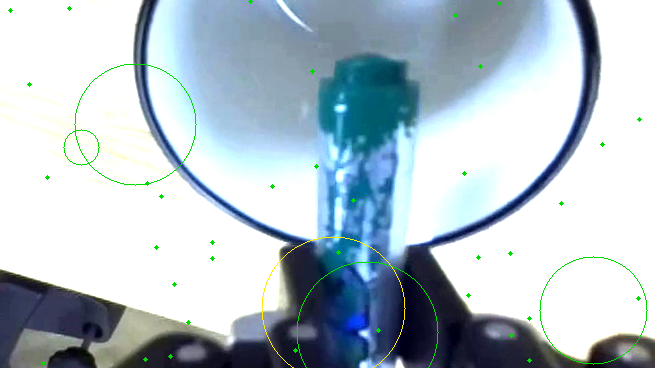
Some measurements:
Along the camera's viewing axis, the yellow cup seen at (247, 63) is 216 millimetres out.
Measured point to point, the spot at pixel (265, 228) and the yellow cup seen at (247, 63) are 48 millimetres apart.
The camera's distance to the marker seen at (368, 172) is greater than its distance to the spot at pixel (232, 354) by 29 millimetres.
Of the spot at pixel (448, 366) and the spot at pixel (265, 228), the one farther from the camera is the spot at pixel (265, 228).
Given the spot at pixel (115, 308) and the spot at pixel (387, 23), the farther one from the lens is the spot at pixel (115, 308).
